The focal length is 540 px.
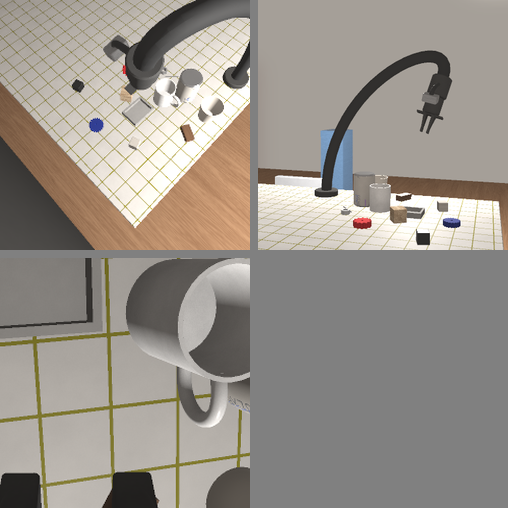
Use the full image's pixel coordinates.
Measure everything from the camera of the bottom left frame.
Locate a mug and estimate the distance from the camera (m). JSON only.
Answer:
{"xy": [215, 323], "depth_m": 0.394}

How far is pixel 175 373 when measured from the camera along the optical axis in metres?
0.40

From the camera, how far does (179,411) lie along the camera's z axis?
0.41m

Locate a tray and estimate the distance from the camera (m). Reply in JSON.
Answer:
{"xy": [27, 279], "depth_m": 0.344}

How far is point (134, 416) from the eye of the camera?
394 mm

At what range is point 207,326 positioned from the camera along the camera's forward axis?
15.56 inches
